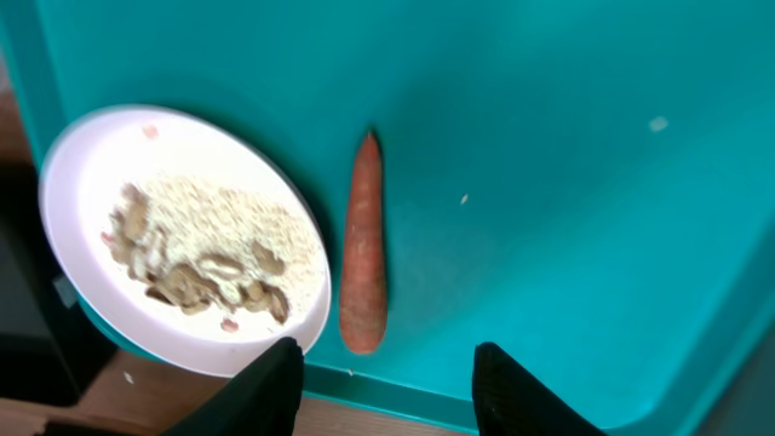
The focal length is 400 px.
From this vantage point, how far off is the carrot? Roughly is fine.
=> 22 cm
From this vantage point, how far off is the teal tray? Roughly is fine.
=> 18 cm
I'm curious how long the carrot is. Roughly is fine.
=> 12 cm
